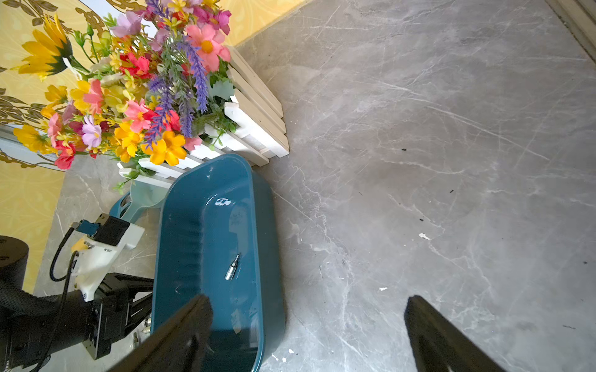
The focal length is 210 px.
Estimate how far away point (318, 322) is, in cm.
24.3
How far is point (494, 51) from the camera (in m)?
0.241
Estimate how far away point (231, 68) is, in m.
0.235
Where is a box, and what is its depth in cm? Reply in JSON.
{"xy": [190, 225], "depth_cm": 33.9}
